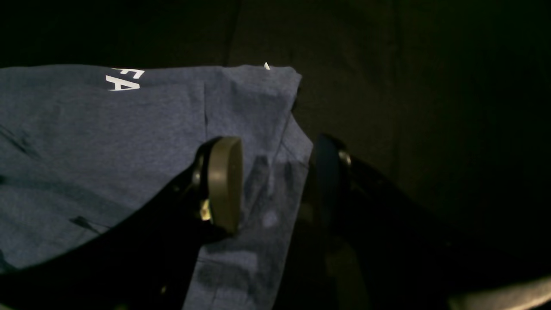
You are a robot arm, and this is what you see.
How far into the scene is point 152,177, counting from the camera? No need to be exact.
About 234 mm
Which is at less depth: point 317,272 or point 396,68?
Point 317,272
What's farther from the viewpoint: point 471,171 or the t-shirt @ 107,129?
Point 471,171
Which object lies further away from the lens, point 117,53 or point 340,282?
Point 117,53
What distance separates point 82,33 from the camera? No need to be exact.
About 273 mm
